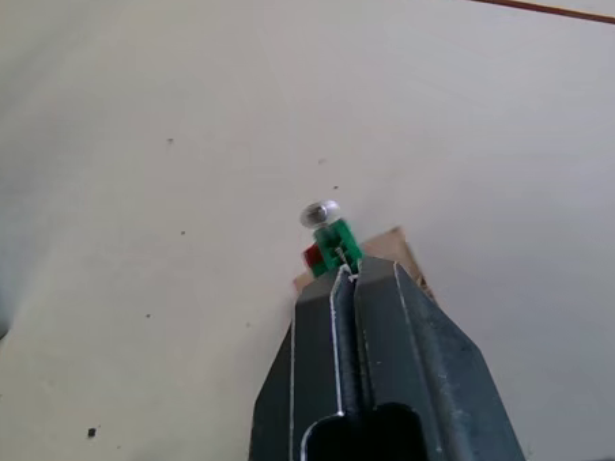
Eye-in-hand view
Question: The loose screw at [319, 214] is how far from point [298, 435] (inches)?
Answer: Best guess: 1.9 in.

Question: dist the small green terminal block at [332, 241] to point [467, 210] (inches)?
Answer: Close to 1.6 in.

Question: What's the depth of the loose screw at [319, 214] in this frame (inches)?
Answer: Looks like 4.0 in.

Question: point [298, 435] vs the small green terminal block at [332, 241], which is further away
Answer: The small green terminal block at [332, 241] lies farther out.

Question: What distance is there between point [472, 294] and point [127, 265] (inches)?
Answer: I get 3.4 in.

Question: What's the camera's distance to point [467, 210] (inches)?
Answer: About 4.9 in.

